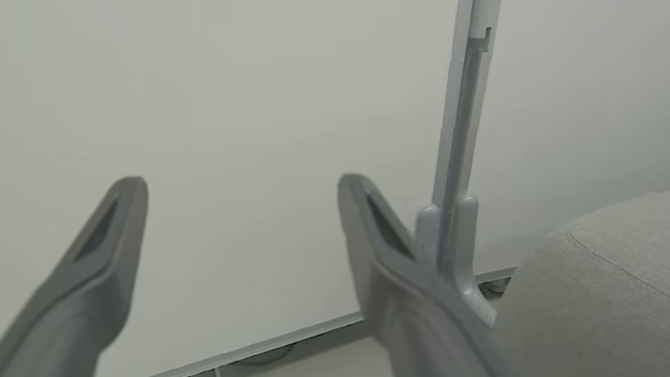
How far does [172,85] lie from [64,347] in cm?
49.9

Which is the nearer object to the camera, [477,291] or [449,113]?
[449,113]

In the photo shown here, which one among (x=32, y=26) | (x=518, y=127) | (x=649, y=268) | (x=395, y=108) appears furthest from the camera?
(x=518, y=127)

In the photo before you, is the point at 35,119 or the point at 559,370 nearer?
the point at 35,119

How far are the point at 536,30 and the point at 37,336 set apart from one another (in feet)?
2.727

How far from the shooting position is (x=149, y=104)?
0.523 m

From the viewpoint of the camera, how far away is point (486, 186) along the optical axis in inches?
34.09

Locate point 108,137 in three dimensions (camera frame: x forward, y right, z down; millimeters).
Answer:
(512, -240, -54)

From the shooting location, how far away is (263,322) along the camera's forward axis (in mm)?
728

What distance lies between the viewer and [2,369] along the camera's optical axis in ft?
0.200

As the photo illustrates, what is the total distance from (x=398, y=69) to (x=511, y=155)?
0.952 feet

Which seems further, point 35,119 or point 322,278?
point 322,278

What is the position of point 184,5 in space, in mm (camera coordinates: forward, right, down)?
(501, -155, -191)

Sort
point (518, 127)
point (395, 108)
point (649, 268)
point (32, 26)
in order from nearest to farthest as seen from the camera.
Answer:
point (32, 26) < point (649, 268) < point (395, 108) < point (518, 127)

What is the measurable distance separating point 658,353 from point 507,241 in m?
0.500

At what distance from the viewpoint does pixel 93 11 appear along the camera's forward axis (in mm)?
458

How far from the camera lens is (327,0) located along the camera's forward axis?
587 mm

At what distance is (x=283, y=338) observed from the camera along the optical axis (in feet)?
2.496

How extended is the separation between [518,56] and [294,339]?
536 mm

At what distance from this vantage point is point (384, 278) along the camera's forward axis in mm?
83

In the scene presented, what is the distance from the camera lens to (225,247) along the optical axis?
2.116 ft

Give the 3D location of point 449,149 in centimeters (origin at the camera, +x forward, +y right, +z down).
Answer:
(78.6, 16.9, -6.0)

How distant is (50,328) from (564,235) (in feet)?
1.919
